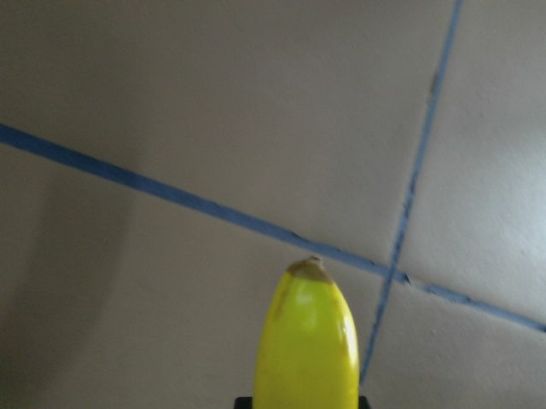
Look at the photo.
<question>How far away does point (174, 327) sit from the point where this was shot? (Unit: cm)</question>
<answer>28.6 cm</answer>
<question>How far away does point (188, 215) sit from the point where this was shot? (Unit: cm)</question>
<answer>28.3 cm</answer>
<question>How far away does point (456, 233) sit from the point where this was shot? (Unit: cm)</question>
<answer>43.9 cm</answer>
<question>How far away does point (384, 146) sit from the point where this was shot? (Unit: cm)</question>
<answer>37.2 cm</answer>
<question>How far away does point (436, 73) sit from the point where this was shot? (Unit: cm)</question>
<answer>39.9 cm</answer>
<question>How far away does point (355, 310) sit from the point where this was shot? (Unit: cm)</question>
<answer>37.2 cm</answer>
